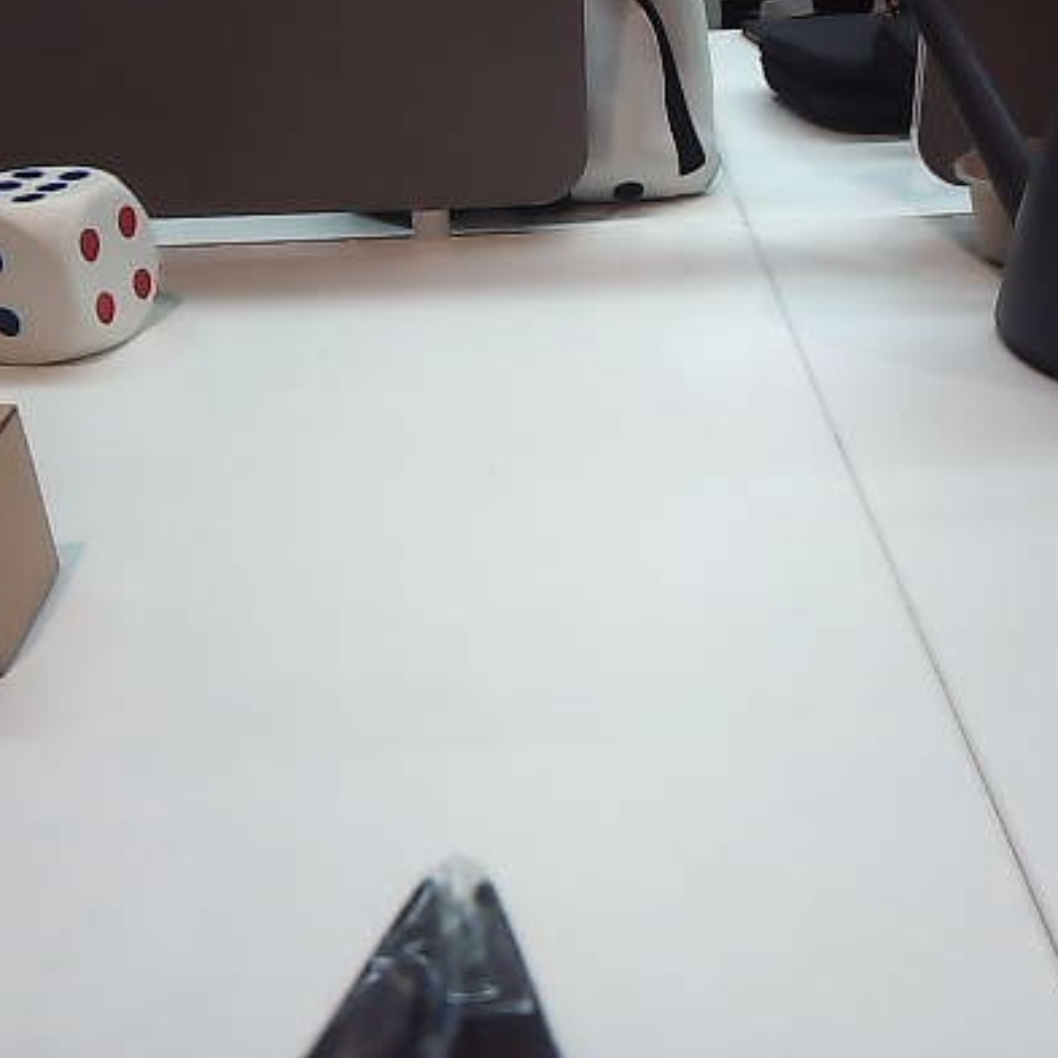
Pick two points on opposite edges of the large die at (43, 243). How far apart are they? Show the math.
Actual size ≈ 10.6 cm
Opposite edges: (43, 165), (43, 362)
Size in pixels = 362 − 165 = 197 px
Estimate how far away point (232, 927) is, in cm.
29.8
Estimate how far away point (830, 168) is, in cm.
89.0
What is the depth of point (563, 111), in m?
0.740
